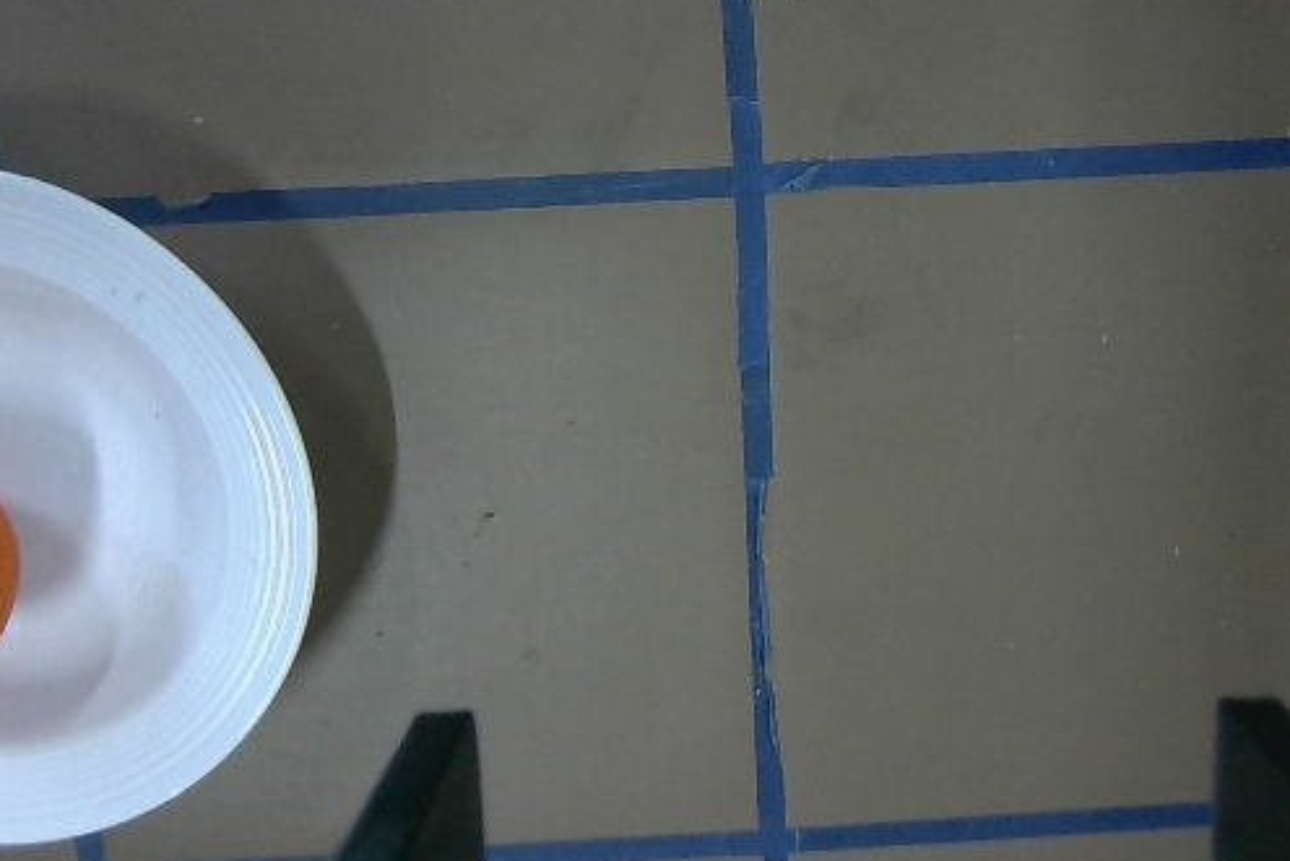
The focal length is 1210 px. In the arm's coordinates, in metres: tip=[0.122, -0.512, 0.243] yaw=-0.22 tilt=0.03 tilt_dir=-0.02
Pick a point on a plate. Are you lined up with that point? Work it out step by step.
Plate: at (94, 388)
Where the gripper would land: (766, 390)
Error right in the image ≈ -0.221 m
Error up in the image ≈ 0.007 m
Image right, in the arm's axes = (cos(yaw), sin(yaw)) = (cos(-0.22), sin(-0.22)) = (0.976, -0.218)
Image up, in the arm's axes = (-sin(yaw), cos(yaw)) = (0.218, 0.976)
Move = error right * image right + error up * image up = -0.221 * (0.976, -0.218) + 0.007 * (0.218, 0.976) = (-0.214, 0.055) m
Target = tip + move = (0.122, -0.512) + (-0.214, 0.055) = (-0.092, -0.457) m
Length of the move = sqrt((-0.214)^2 + 0.055^2) = 0.221 m
Lined up (within 0.02 m)? 0.221 >= 0.02, so no
